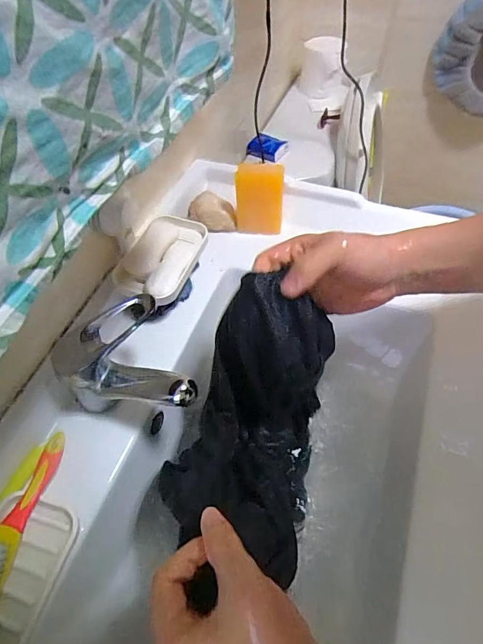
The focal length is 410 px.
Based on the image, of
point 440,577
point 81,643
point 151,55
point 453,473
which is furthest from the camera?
point 453,473

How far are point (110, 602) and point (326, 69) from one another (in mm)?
1109

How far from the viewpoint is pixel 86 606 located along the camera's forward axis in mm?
406

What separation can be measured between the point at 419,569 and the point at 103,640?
312mm

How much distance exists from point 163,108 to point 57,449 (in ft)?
1.09

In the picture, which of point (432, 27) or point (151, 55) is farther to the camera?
point (432, 27)

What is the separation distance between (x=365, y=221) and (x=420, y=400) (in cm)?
26.3

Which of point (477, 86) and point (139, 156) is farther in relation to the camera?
point (477, 86)

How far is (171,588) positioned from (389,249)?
1.030 ft

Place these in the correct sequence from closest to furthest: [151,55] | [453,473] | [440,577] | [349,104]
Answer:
1. [151,55]
2. [440,577]
3. [453,473]
4. [349,104]

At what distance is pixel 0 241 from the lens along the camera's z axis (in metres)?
0.16

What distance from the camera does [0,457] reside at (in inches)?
16.00

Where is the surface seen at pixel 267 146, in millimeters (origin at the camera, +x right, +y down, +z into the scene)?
(56, -376, 874)

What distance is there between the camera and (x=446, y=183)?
54.59 inches

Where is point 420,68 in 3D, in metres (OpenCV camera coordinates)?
(0.527, -0.749, 1.209)

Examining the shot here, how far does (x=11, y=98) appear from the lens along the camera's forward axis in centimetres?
14.5

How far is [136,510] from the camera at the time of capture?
1.567ft

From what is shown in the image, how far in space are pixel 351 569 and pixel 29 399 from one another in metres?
0.39

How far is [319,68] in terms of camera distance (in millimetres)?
983

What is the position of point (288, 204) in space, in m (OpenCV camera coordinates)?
(0.071, -0.178, 0.617)

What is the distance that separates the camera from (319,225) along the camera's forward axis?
24.17 inches

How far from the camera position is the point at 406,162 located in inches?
53.80

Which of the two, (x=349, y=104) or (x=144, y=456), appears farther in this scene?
(x=349, y=104)
